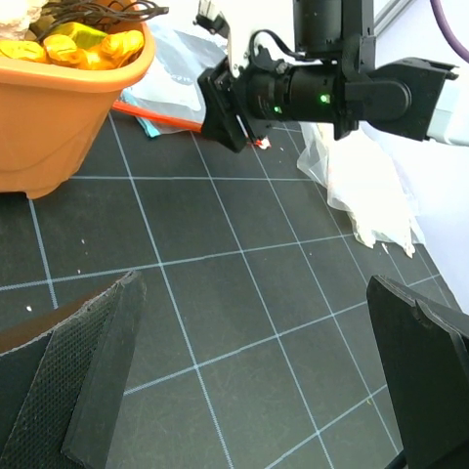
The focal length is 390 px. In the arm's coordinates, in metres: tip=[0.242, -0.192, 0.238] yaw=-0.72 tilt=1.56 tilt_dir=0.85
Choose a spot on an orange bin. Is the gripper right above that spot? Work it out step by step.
Orange bin: pixel (27, 119)
Spot straight below the gripper: (96, 413)
Gap right in the picture ≈ -0.115 m
Gap up in the picture ≈ 0.134 m
Picture right, in the arm's axes = (cos(yaw), sin(yaw)) = (cos(-0.72), sin(-0.72)) = (0.752, -0.659)
Picture up, in the arm's axes = (-sin(yaw), cos(yaw)) = (0.659, 0.752)
Move = gap right × picture right + gap up × picture up = -0.115 × (0.752, -0.659) + 0.134 × (0.659, 0.752) = (0.002, 0.177) m
Goal = tip + move = (0.242, -0.192) + (0.002, 0.177) = (0.244, -0.015) m
Distance to move = √(0.002² + 0.177²) = 0.177 m
Lined up (within 0.02 m)? 0.177 ≥ 0.02, so no
